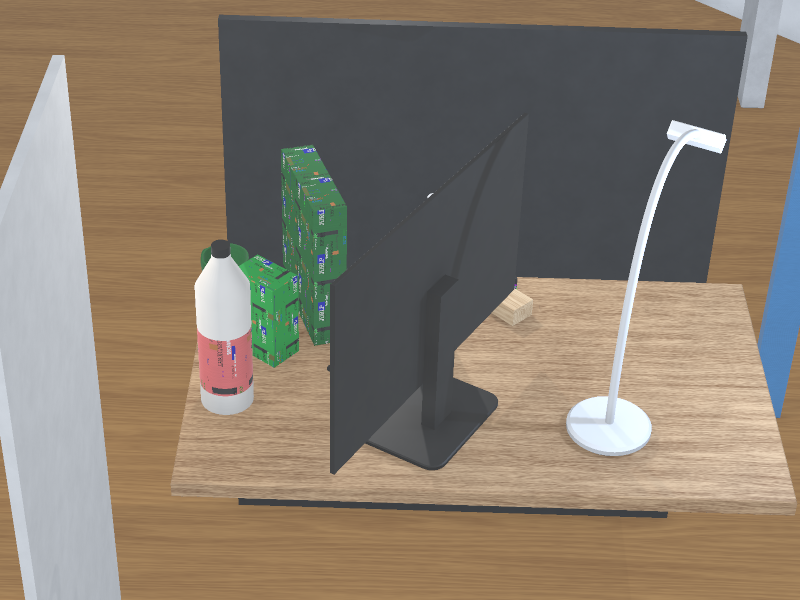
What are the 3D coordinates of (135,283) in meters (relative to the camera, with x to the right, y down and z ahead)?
(-0.732, -0.046, 4.612)

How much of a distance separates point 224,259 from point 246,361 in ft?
0.646

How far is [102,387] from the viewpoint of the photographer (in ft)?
13.931

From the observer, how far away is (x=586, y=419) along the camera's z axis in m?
2.743

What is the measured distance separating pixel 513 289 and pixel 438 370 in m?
0.308

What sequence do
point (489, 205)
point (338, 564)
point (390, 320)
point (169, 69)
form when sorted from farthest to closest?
1. point (169, 69)
2. point (338, 564)
3. point (489, 205)
4. point (390, 320)

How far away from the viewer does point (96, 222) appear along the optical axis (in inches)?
190.91

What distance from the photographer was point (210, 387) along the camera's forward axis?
8.954 ft

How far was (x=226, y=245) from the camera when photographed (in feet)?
8.550

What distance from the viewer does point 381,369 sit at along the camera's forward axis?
252.7cm

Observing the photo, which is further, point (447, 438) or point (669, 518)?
point (669, 518)

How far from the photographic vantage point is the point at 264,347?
2849mm

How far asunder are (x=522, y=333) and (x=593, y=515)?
42.65 inches

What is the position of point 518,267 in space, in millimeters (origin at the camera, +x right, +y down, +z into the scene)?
(249, -68, 3495)

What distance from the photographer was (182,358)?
4.350 metres

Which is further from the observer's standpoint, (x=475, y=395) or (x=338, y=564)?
(x=338, y=564)

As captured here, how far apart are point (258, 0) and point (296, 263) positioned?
3.275 metres

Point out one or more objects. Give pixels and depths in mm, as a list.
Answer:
- bottle [224,334]: 2657 mm
